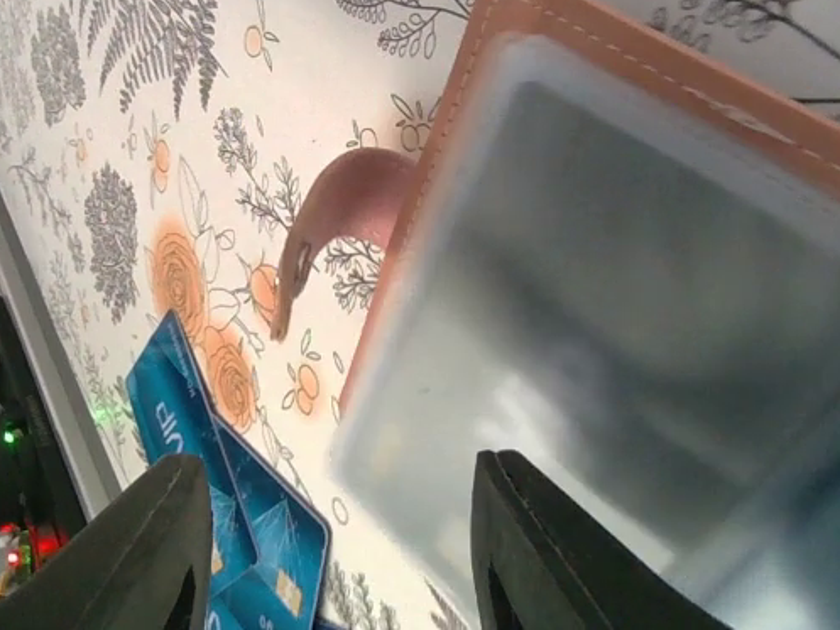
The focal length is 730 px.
Aligning the TCP with the holder at (700, 98) requires a shift to the right.
I need to move sideways to line up with the card at (271, 517), and the move is 2 cm to the left.
As shown by the wrist cam, the gripper reaches the holder at (700, 98) in aim by moving up.
The fingertips would come level with the holder at (700, 98) after a forward move of 2 cm.
The card at (271, 517) sits 20 cm from the camera.
Aiming the end effector at the card at (271, 517) requires, in the camera image, a move down.
